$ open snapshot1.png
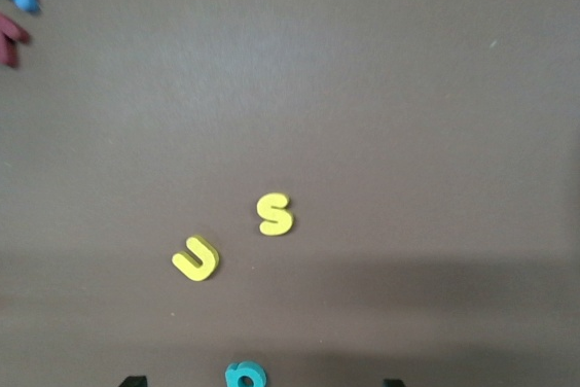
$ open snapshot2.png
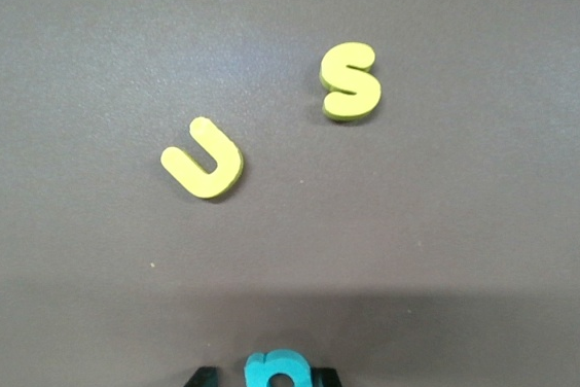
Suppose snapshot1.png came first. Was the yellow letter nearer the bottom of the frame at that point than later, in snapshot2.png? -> yes
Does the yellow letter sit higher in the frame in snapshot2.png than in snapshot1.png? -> yes
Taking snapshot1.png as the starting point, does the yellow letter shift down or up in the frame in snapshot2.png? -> up
